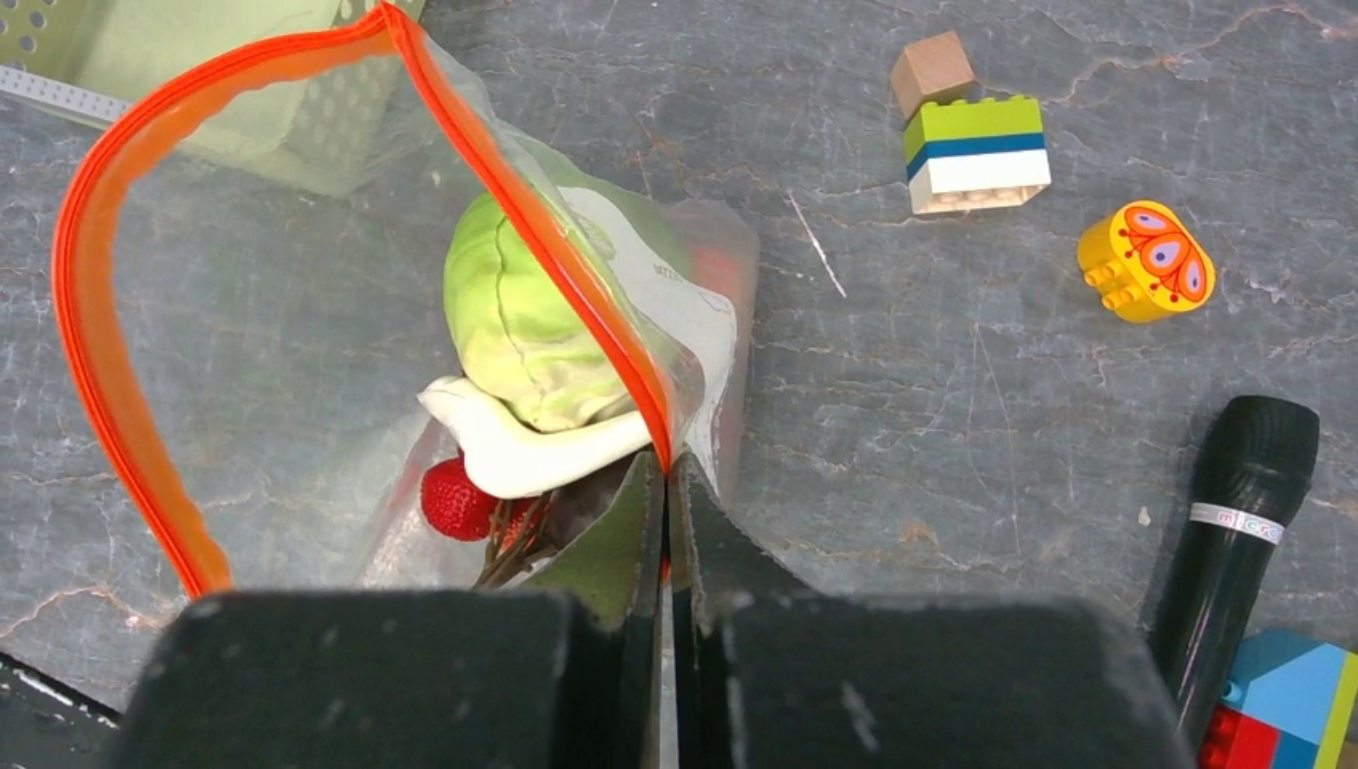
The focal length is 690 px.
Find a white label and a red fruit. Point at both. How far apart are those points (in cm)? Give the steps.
White label: at (1241, 521), depth ≈ 33.6 cm
Red fruit: at (455, 503), depth ≈ 28.7 cm
Gap across the image ≈ 36.9 cm
Depth gap = 33.6 - 28.7 = 4.9 cm
Straight-line distance = √(gap across the image² + depth gap²) = √(36.9² + 4.9²) = 37.2 cm
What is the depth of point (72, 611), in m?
0.36
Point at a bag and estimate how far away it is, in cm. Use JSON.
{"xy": [257, 239], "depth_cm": 37.6}
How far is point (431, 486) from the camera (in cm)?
29.2
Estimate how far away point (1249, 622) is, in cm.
36.5
